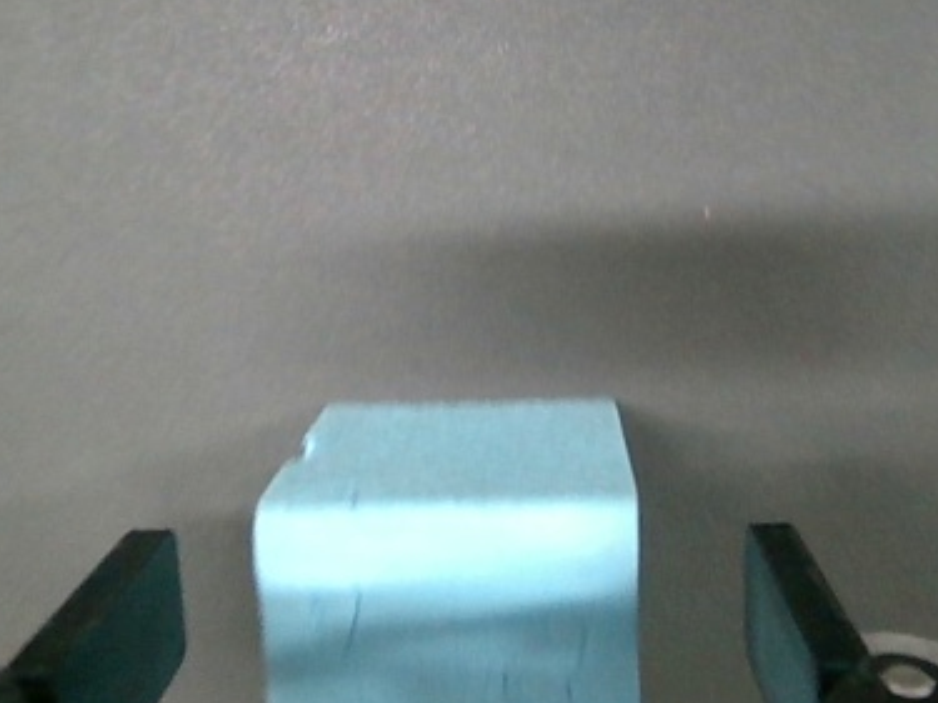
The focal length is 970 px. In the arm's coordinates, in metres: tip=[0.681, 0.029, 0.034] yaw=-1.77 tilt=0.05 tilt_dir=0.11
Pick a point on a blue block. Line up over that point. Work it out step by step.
Blue block: at (451, 601)
Going straight down, the gripper lands at: (467, 590)
Offset right in the picture ≈ 0.000 m
Offset up in the picture ≈ 0.009 m
Picture right, in the arm's axes = (cos(yaw), sin(yaw)) = (cos(-1.77), sin(-1.77)) = (-0.198, -0.980)
Picture up, in the arm's axes = (-sin(yaw), cos(yaw)) = (0.980, -0.198)
Move = offset right × picture right + offset up × picture up = 0.000 × (-0.198, -0.980) + 0.009 × (0.980, -0.198) = (0.009, -0.002) m
Goal = tip + move = (0.681, 0.029) + (0.009, -0.002) = (0.690, 0.027) m
Distance to move = √(0.009² + (-0.002)²) = 0.009 m
Lined up before the move (within 0.02 m)? 0.009 < 0.02, so yes
